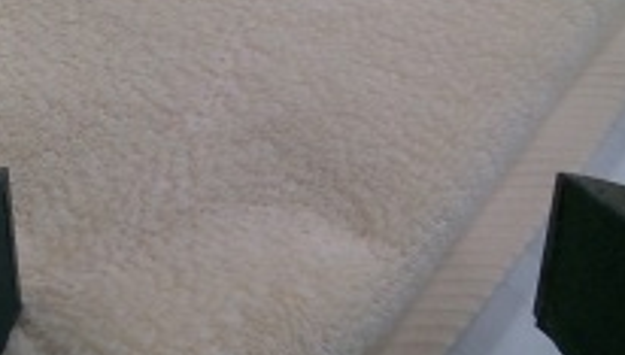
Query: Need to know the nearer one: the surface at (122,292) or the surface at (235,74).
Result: The surface at (122,292), it seems.
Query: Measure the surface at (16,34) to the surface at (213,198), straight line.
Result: Just about 2.0 inches.
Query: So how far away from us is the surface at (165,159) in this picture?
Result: Around 4.4 inches.
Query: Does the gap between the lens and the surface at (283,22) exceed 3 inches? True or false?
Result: True
